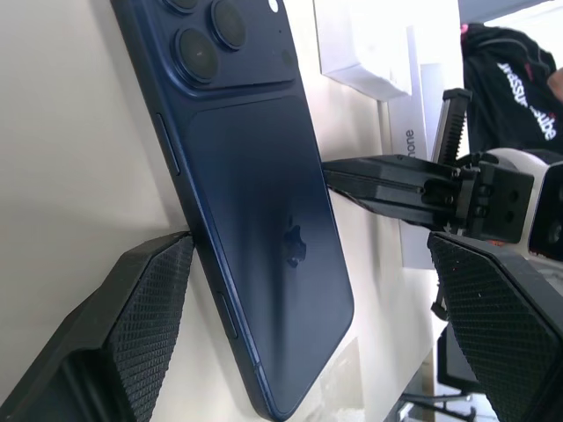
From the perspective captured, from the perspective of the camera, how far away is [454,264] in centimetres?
8.8

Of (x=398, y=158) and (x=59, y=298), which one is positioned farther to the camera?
(x=398, y=158)

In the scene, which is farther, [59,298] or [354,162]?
[354,162]

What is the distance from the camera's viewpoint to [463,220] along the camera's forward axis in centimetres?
17.7

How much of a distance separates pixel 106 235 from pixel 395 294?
0.715ft

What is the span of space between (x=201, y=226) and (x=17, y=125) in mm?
46

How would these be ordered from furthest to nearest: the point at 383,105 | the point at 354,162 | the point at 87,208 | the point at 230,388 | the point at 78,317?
the point at 383,105
the point at 354,162
the point at 230,388
the point at 87,208
the point at 78,317

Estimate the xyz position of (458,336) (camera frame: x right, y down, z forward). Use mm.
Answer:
(44, 31, 86)

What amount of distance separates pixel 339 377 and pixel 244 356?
91 millimetres

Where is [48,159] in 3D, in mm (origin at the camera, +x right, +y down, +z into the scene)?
(-51, -12, 76)

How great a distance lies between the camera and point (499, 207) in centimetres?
17.3

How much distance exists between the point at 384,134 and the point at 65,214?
224 millimetres

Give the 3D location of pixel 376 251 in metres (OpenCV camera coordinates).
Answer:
(0.062, 0.025, 0.227)

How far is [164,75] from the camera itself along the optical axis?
3.37 inches

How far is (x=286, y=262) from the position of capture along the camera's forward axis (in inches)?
4.69

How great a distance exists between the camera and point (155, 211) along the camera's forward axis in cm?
9.6

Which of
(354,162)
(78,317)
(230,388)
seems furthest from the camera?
(354,162)

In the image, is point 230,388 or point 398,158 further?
point 398,158

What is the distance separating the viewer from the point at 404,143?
264mm

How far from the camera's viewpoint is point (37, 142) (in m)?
0.074

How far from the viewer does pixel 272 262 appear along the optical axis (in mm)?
113

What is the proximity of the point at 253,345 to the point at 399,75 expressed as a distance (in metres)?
0.200

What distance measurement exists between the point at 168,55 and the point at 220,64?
1.8 centimetres
